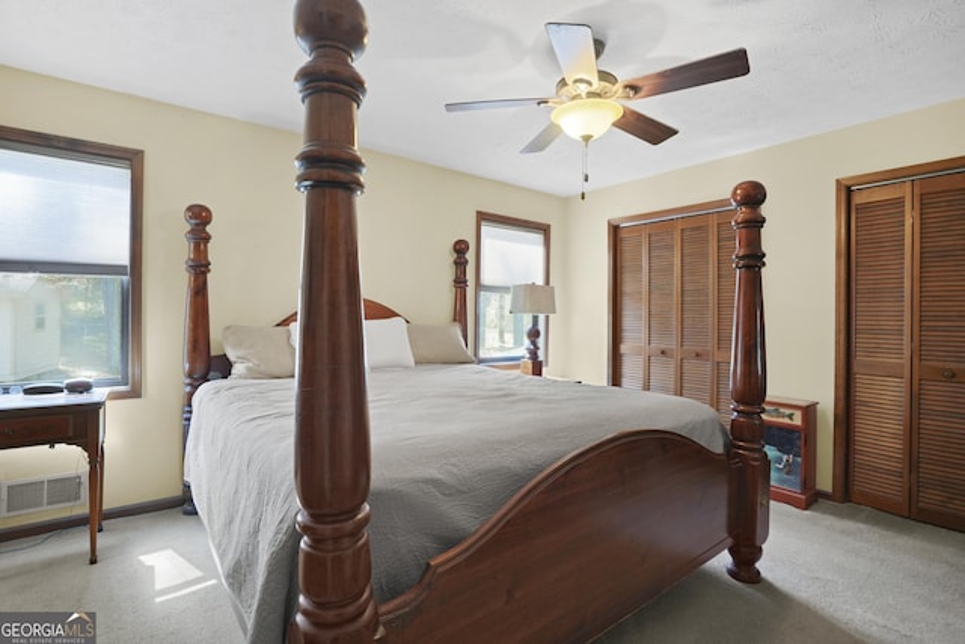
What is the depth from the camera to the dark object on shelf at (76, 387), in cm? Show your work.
Edge pixels: (63, 386), (93, 386)
Actual size across the view ≈ 15.4 cm
Size in the image = 93 − 63 = 30 px
Focal length ≈ 460 px
Depth = focal length × actual size / size in the image = 460 × 15.4 / 30 = 236.1 cm
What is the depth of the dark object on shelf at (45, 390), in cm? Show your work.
Edge pixels: (21, 390), (64, 387)
Actual size across the view ≈ 21.5 cm
Size in the image = √((64 − 21)² + (390 − 387)²) = 43 px
Depth = focal length × actual size / size in the image = 460 × 21.5 / 43 = 230.0 cm
